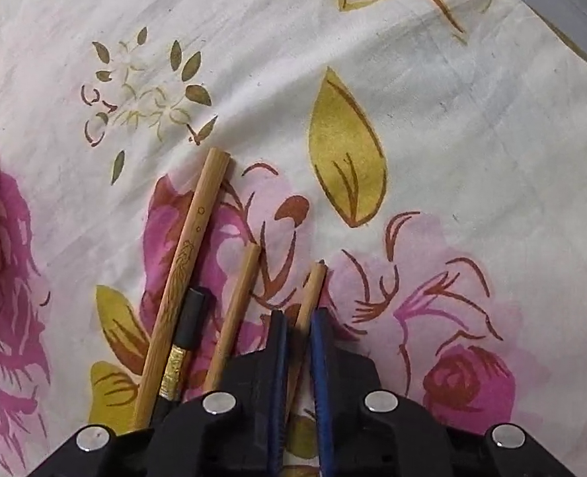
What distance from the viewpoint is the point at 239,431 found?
7.8 cm

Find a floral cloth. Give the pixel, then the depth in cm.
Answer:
(506, 118), 11.8 cm

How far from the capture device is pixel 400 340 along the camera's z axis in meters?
0.121

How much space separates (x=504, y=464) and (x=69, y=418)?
6.36 inches

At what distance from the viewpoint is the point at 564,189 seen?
4.41 inches

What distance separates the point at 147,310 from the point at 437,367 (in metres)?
0.100

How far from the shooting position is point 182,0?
151 millimetres

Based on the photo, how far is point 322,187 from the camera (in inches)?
5.12

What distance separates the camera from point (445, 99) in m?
0.123

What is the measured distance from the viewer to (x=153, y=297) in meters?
0.138

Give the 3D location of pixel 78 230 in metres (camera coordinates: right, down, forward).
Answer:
(-0.087, -0.003, 0.150)

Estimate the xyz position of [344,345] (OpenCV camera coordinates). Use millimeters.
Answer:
(16, 34, 124)

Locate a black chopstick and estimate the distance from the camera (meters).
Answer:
(186,336), 0.130 meters

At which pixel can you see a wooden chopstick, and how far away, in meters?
(308, 300), 0.127 meters

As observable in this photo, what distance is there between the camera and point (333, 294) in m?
0.127

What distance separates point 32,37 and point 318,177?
0.604ft

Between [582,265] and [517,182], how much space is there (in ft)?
0.117

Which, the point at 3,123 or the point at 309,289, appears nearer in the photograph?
the point at 309,289

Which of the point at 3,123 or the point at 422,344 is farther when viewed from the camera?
the point at 3,123

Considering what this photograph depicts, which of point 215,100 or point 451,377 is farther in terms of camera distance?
point 215,100
